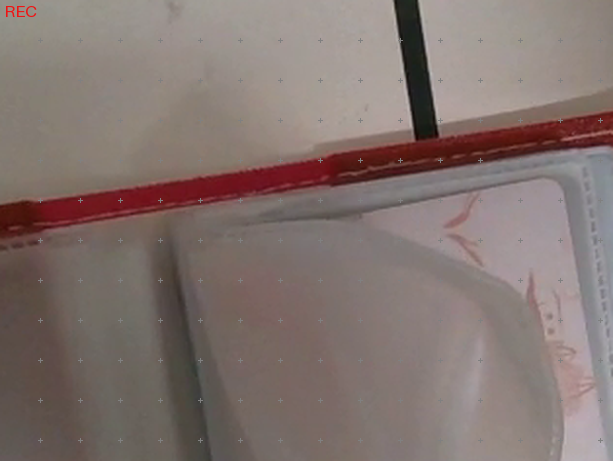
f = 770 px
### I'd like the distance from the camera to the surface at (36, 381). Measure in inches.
Approximately 4.6 inches.

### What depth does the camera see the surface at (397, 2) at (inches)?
Approximately 4.9 inches.

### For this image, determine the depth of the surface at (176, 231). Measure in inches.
Approximately 4.7 inches.

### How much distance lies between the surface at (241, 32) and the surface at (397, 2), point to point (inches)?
Approximately 1.0 inches.

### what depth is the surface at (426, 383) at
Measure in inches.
Approximately 4.5 inches.

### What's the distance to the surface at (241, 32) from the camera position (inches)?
Approximately 4.8 inches.

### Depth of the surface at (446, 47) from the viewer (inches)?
Approximately 4.9 inches.

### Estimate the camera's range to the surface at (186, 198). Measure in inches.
Approximately 4.8 inches.

